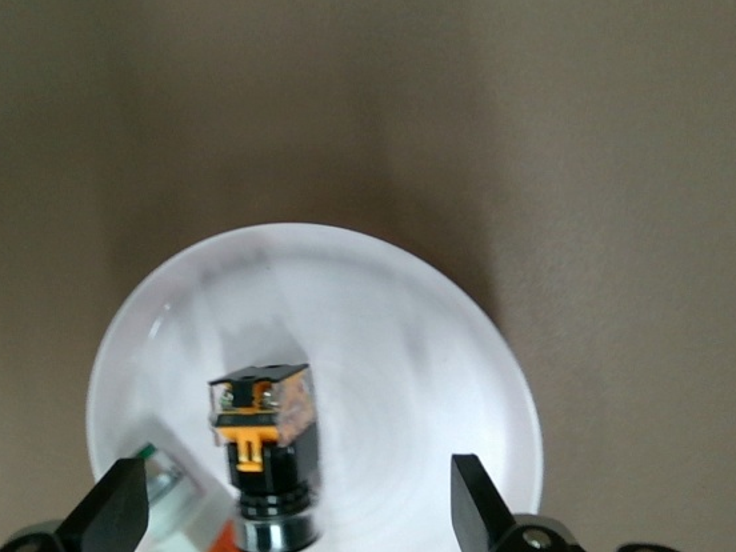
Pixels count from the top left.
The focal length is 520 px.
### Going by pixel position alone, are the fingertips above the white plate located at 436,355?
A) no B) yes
A

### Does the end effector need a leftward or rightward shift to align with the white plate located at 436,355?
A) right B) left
A

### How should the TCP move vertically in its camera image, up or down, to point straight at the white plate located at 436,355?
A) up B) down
A

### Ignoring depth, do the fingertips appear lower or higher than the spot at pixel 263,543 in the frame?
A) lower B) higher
B

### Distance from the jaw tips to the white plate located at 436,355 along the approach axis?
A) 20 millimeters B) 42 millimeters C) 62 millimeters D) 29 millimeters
B

